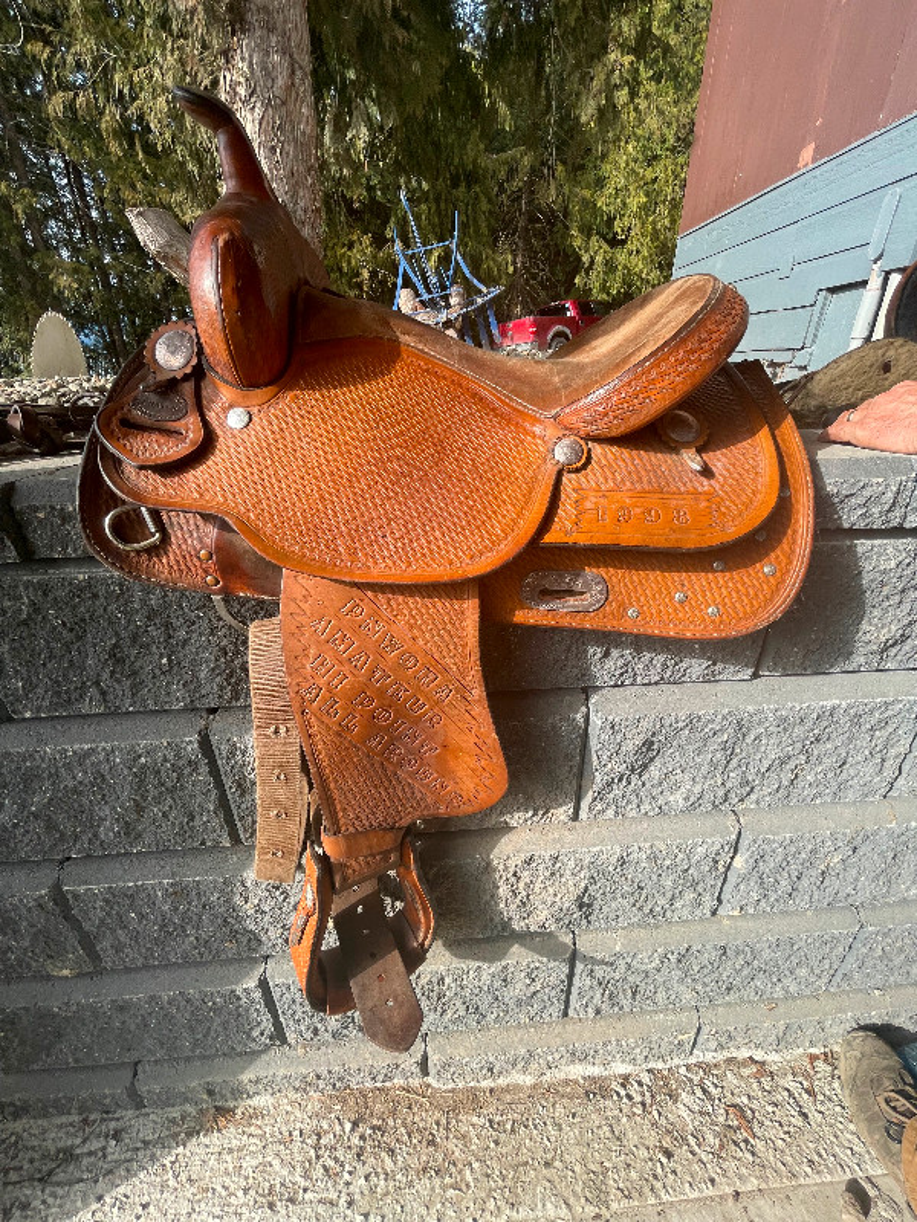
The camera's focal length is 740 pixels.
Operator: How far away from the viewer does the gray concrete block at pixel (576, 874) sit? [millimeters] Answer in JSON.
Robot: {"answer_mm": 715}
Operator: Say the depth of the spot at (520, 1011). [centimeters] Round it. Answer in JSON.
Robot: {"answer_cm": 81}
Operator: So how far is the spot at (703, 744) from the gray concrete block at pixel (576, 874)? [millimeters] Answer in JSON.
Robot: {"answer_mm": 177}
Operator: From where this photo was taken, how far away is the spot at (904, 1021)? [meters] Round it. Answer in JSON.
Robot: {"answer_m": 0.87}
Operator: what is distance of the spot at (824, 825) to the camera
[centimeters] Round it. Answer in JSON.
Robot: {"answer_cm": 73}
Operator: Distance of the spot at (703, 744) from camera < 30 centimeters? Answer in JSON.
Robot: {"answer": false}
